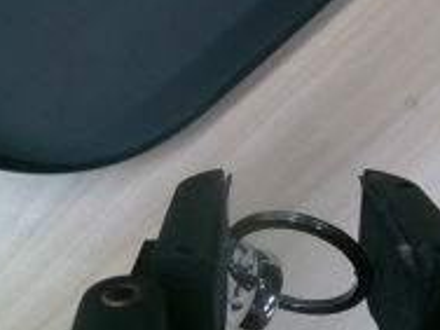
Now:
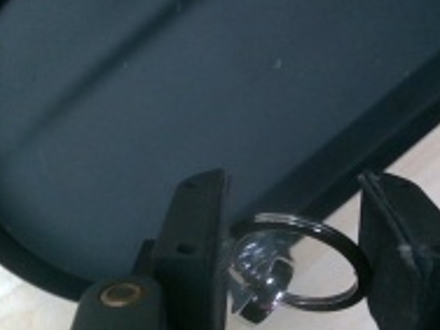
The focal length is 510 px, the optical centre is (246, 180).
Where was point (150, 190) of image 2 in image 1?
[71, 60]
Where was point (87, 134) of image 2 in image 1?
out of view
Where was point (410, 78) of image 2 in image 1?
out of view
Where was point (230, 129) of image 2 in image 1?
out of view
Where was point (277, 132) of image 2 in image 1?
out of view
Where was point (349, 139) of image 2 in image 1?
out of view
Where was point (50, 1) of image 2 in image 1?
out of view
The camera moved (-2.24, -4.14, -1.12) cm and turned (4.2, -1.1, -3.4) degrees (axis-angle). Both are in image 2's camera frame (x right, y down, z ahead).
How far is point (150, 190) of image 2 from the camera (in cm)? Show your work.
Same point in image 1: (71, 60)
Lens distortion: small
Corrected for the turn = (71, 60) rotated by (-4.2, 1.1, 3.4) degrees = (91, 90)
Disparity in y = 90 - 190 = -100 px
Pixels from centre = 90 - 180 = -90 px
Depth = (focal length * move down - pixels from centre * move ahead) / disparity = (510 * (-4.14) - (-90) * (-1.12)) / (-100) = (-2111.4 - 100.8) / (-100) = -2212.2 / (-100) = 22.1 cm
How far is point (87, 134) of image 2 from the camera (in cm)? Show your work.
Same point in image 1: out of view, so can't triangulate
Depth by eye ≈ 21.2 cm
